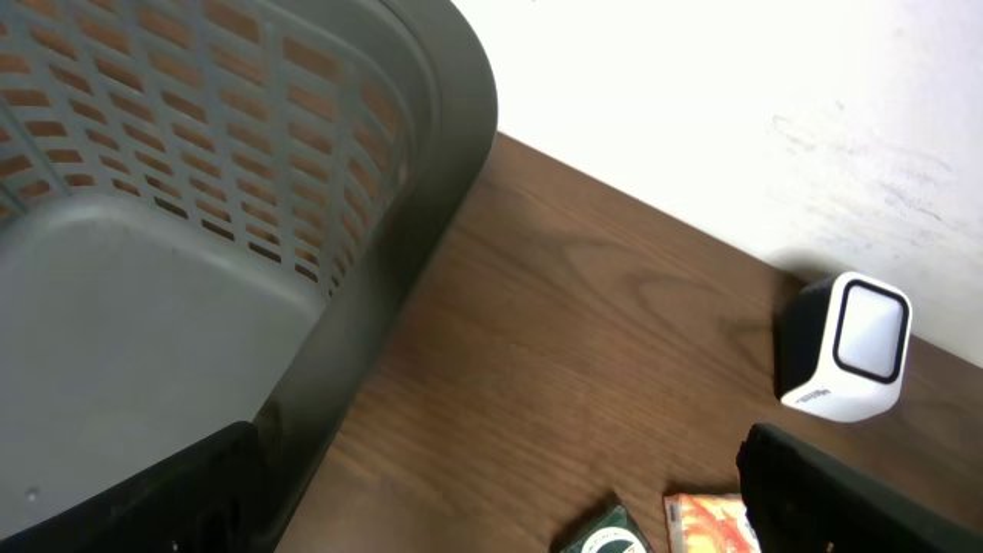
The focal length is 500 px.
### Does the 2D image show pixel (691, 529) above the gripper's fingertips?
No

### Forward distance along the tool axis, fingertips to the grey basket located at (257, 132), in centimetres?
19 centimetres

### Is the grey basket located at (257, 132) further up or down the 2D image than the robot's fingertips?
Up

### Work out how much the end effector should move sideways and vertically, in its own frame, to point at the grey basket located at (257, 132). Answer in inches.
Left by 5 inches, then up by 1 inch

